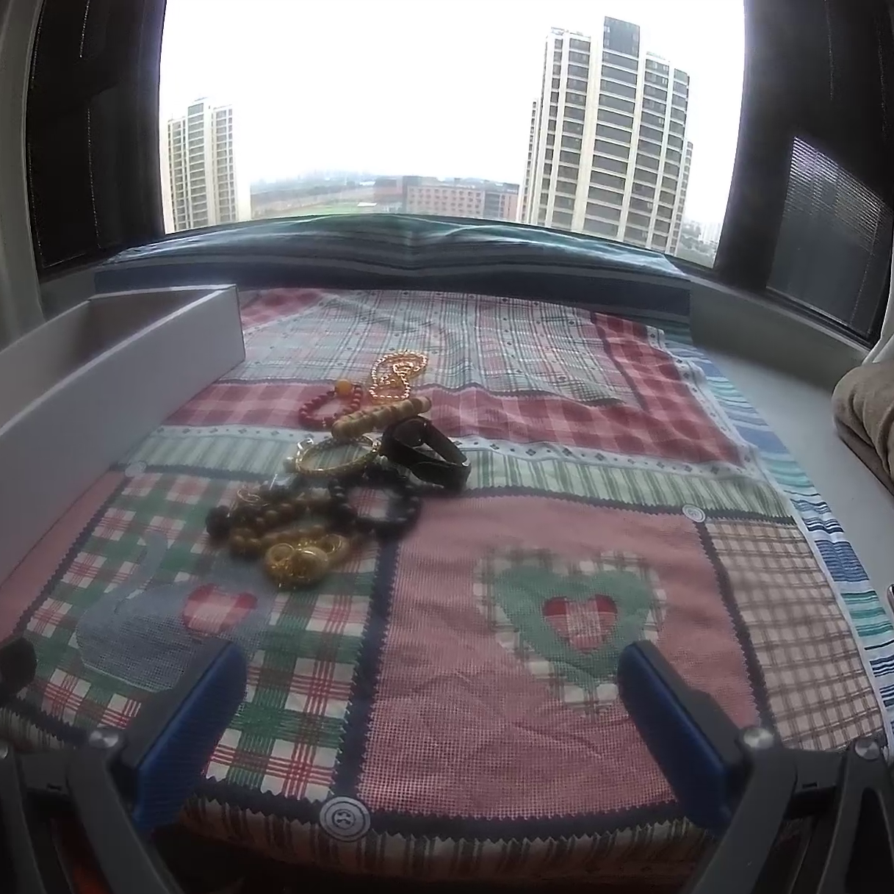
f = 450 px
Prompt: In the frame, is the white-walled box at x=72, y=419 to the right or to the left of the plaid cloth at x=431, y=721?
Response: Left

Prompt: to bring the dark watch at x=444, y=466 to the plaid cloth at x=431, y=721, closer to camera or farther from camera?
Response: Closer

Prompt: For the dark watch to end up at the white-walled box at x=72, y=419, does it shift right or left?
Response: Left

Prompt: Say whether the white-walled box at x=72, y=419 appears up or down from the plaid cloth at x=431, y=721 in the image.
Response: Up

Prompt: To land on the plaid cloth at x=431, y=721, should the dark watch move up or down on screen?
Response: Down

